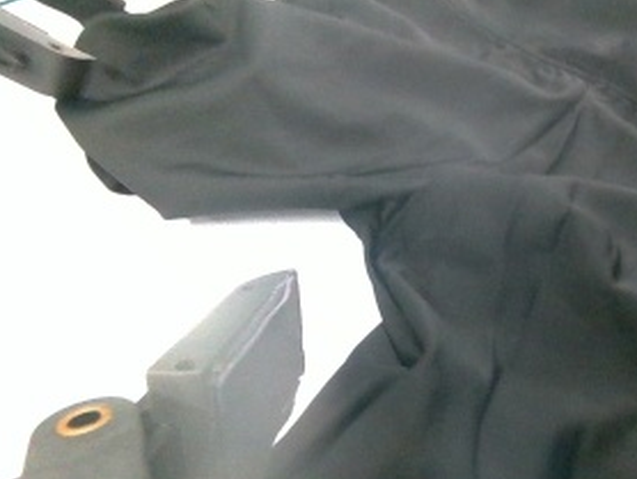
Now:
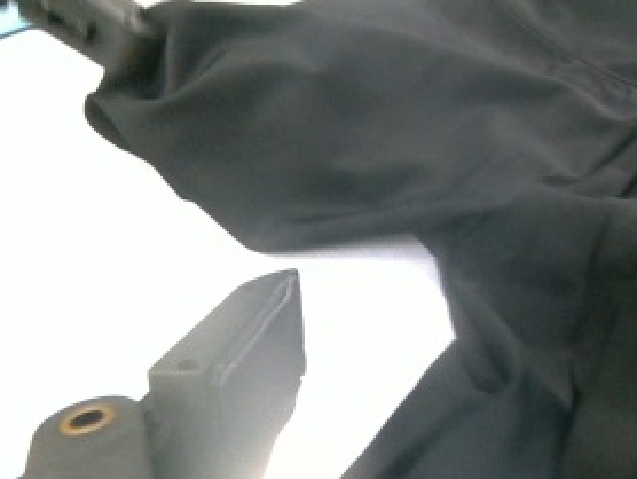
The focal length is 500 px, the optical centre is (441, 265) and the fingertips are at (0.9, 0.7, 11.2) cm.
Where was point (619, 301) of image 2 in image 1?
[539, 275]
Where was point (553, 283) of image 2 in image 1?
[474, 260]
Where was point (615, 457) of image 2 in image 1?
[532, 422]
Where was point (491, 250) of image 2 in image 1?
[413, 230]
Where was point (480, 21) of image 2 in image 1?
[419, 11]
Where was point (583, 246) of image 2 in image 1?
[502, 222]
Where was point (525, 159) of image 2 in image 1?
[453, 142]
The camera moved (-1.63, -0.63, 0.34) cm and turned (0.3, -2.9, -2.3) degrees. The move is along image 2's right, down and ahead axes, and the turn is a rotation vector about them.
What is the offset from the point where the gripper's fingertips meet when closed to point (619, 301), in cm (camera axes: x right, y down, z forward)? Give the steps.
In image 1: (539, 275)
Lens distortion: small
Corrected for the turn = (539, 275) rotated by (-0.3, 2.9, 2.3) degrees = (565, 282)
Disparity in x = 565 - 619 = -54 px
Pixels from centre = 565 - 441 = 124 px
Depth = (focal length * move right - pixels from centre * move ahead) / disparity = (500 * (-1.63) - 124 * 0.34) / (-54) = (-815 - 42.16) / (-54) = -857.16 / (-54) = 15.9 cm
Right of the camera = (x - centre x) * depth / focal length = (619 - 441) * 15.9 / 500 = 5.7 cm
Down from the camera = (y - centre y) * depth / focal length = (301 - 265) * 15.9 / 500 = 1.1 cm
Offset = (right, down, depth) - fingertips = (5.7, 1.1, 15.9) - (0.9, 0.7, 11.2) = (4.8, 0.4, 4.7) cm
Between the fingers? no
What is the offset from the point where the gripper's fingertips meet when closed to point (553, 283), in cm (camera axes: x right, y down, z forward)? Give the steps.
In image 1: (474, 260)
Lens distortion: small
Corrected for the turn = (474, 260) rotated by (-0.3, 2.9, 2.3) degrees = (500, 264)
Disparity in x = 500 - 553 = -53 px
Pixels from centre = 500 - 441 = 59 px
Depth = (focal length * move right - pixels from centre * move ahead) / disparity = (500 * (-1.63) - 59 * 0.34) / (-53) = (-815 - 20.06) / (-53) = -835.06 / (-53) = 15.8 cm
Right of the camera = (x - centre x) * depth / focal length = (553 - 441) * 15.8 / 500 = 3.5 cm
Down from the camera = (y - centre y) * depth / focal length = (283 - 265) * 15.8 / 500 = 0.6 cm
Offset = (right, down, depth) - fingertips = (3.5, 0.6, 15.8) - (0.9, 0.7, 11.2) = (2.6, -0.1, 4.6) cm
Between the fingers? no
